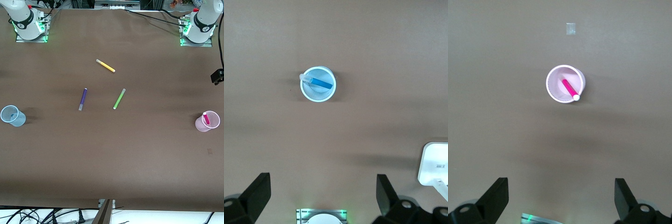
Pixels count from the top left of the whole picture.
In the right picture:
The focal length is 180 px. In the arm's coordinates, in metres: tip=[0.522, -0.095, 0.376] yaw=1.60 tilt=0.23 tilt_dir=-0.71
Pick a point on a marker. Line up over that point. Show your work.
Marker: pixel (570, 88)
Spot straight below the gripper: (589, 102)
Error right in the image ~ -0.044 m
Error up in the image ~ 0.048 m
Image right, in the arm's axes = (cos(yaw), sin(yaw)) = (cos(1.60), sin(1.60)) = (-0.029, 1.000)
Image up, in the arm's axes = (-sin(yaw), cos(yaw)) = (-1.000, -0.029)
Move = error right * image right + error up * image up = -0.044 * (-0.029, 1.000) + 0.048 * (-1.000, -0.029) = (-0.047, -0.045) m
Target = tip + move = (0.522, -0.095) + (-0.047, -0.045) = (0.475, -0.140) m
Length of the move = sqrt((-0.047)**2 + (-0.045)**2) = 0.065 m
Lined up already (within 0.02 m)? 0.065 >= 0.02, so no
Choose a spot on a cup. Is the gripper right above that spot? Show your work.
Cup: pixel (556, 88)
Spot straight below the gripper: (589, 102)
Error right in the image ~ -0.091 m
Error up in the image ~ 0.044 m
Image right, in the arm's axes = (cos(yaw), sin(yaw)) = (cos(1.60), sin(1.60)) = (-0.029, 1.000)
Image up, in the arm's axes = (-sin(yaw), cos(yaw)) = (-1.000, -0.029)
Move = error right * image right + error up * image up = -0.091 * (-0.029, 1.000) + 0.044 * (-1.000, -0.029) = (-0.041, -0.092) m
Target = tip + move = (0.522, -0.095) + (-0.041, -0.092) = (0.481, -0.187) m
Length of the move = sqrt((-0.041)**2 + (-0.092)**2) = 0.101 m
Lined up (within 0.02 m)? 0.101 >= 0.02, so no
